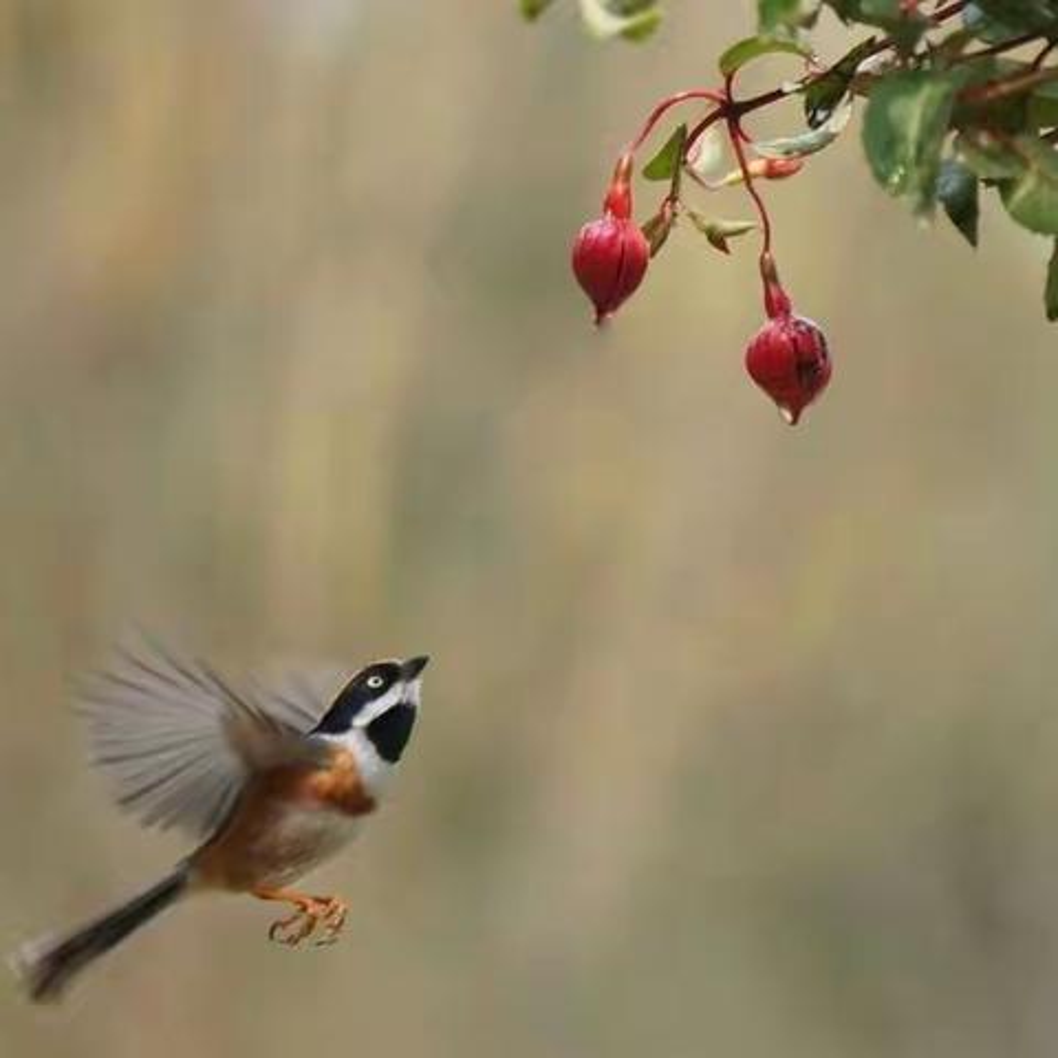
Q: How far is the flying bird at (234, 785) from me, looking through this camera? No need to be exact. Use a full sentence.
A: The flying bird at (234, 785) lies at roughly 65 cm from the camera.
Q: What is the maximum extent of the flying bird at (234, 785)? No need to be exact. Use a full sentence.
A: The real-world length of the flying bird at (234, 785) comes to approximately 10 cm.
